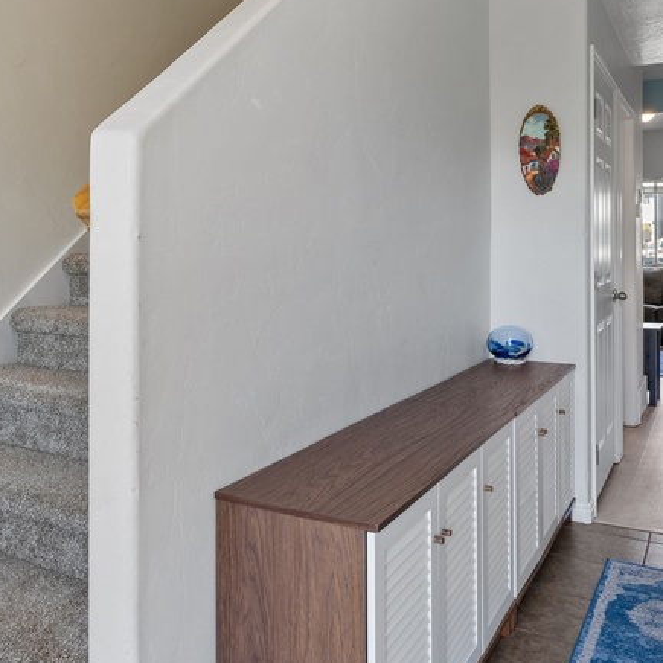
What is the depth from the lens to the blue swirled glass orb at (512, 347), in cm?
332.8
